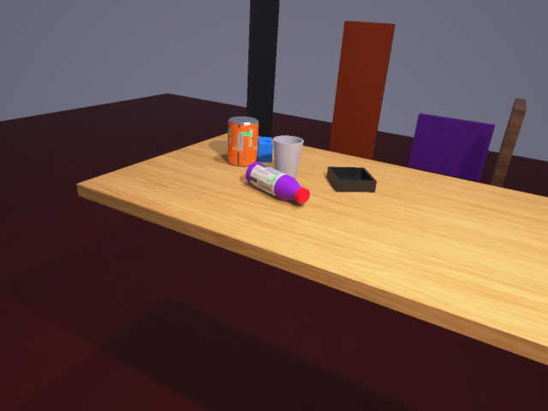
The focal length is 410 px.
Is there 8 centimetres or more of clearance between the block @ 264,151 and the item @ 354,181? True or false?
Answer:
true
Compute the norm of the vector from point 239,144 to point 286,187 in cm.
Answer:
23
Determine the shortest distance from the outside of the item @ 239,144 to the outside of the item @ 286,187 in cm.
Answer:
10
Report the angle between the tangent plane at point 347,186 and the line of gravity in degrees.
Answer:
0
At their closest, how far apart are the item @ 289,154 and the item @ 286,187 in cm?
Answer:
2
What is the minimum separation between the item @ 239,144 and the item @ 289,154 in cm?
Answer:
9
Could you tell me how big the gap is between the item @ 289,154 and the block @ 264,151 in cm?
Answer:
10
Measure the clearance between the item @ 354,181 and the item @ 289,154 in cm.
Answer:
8
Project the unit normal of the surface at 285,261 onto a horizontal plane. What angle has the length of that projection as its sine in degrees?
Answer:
89
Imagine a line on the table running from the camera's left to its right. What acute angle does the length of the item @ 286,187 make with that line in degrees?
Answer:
48
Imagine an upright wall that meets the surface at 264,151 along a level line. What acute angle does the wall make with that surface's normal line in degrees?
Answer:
90
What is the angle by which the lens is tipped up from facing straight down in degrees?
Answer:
65
